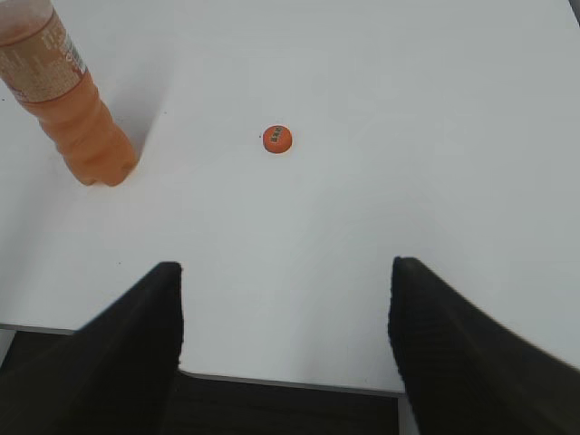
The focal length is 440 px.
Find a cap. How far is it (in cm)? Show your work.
Position in the image: (278, 138)
Edges: (262, 139), (292, 139)
Size in the image = 292 − 262 = 30 px
Physical size ≈ 3.0 cm
Depth = focal length × physical size ÷ size in the image = 440 × 3.0 ÷ 30 = 44.0 cm
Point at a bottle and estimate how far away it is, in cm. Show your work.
Position in the image: (63, 101)
Edges: (27, 110), (90, 74)
Size in the image = √((90 − 27)² + (110 − 74)²) = 73 px
Physical size ≈ 5.6 cm
Depth = focal length × physical size ÷ size in the image = 440 × 5.6 ÷ 73 = 33.8 cm
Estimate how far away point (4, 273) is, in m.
0.395
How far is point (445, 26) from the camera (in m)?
0.547
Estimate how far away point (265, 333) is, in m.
0.350
